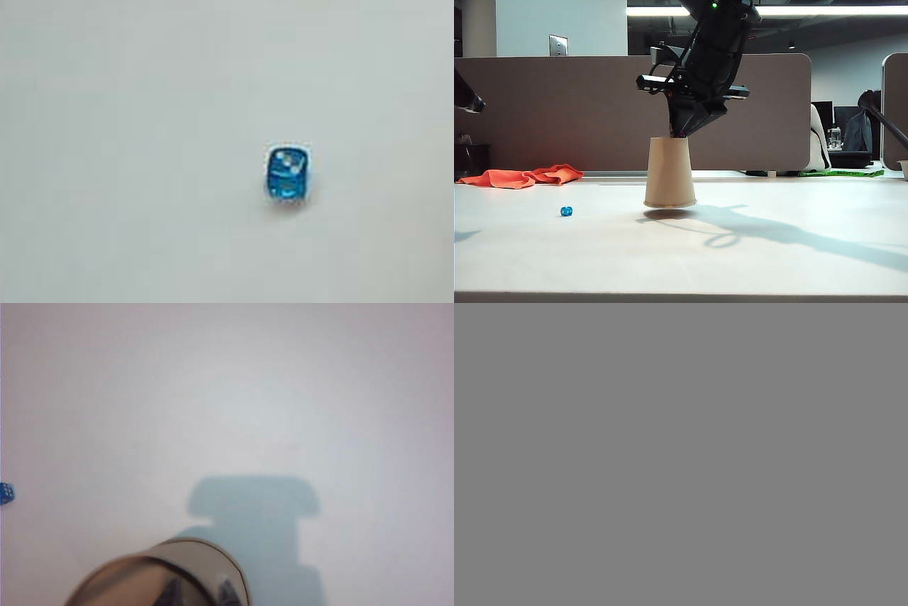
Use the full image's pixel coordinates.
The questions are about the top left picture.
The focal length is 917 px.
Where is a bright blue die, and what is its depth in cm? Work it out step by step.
Location: (290, 173)
Edge pixels: (286, 145), (286, 204)
Size in pixels = 204 − 145 = 59 px
True size ≈ 1.7 cm
Distance = focal length × true size ÷ size in pixels = 917 × 1.7 ÷ 59 = 26.4 cm
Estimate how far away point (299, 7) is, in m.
0.321
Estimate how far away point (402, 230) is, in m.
0.270
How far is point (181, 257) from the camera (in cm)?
26.6
